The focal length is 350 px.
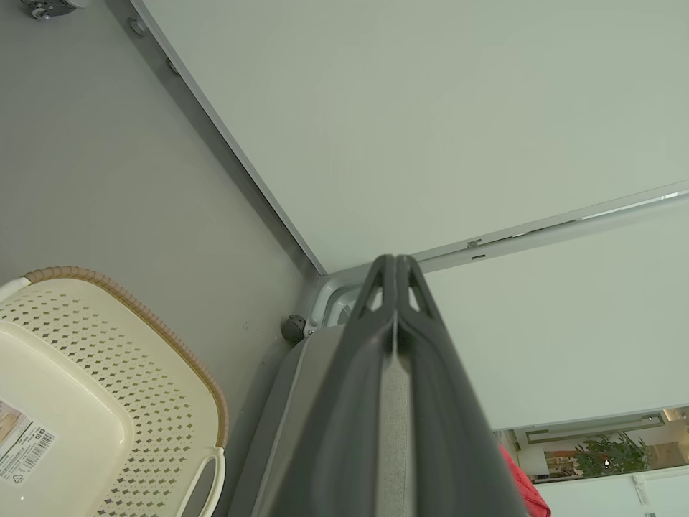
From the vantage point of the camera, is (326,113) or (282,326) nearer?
(326,113)

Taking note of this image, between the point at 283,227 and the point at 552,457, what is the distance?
5.214 metres

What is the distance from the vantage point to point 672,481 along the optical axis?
2949 millimetres

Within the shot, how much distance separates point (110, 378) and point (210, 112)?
0.513 metres

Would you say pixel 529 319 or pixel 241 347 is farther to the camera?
pixel 529 319

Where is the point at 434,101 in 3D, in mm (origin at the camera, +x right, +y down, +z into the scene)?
(169, -296, 639)

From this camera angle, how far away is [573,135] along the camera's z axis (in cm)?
63.2

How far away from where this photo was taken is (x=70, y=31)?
1.881 feet

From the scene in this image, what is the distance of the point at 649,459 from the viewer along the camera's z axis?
3.569 meters

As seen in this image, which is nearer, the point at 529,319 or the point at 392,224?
the point at 392,224

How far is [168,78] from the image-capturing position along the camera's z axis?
2.441 feet

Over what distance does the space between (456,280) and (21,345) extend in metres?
0.839

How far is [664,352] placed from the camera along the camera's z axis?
99.7cm

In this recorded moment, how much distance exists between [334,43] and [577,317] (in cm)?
94.6

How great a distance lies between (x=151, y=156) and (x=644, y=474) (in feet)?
15.175

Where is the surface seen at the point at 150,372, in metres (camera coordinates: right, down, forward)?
(-0.246, 0.145, 0.476)

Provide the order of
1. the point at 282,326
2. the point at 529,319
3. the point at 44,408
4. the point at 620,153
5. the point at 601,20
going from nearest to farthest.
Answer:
the point at 44,408 → the point at 601,20 → the point at 620,153 → the point at 282,326 → the point at 529,319

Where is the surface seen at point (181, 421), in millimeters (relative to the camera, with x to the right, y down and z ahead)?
(-214, 216, 492)

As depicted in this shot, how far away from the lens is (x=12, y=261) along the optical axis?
0.450 meters

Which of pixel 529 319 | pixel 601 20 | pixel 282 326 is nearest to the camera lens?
pixel 601 20

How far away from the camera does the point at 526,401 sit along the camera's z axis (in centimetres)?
126.9

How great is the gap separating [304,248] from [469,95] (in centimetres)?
53.2

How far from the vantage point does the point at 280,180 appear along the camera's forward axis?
0.808 meters
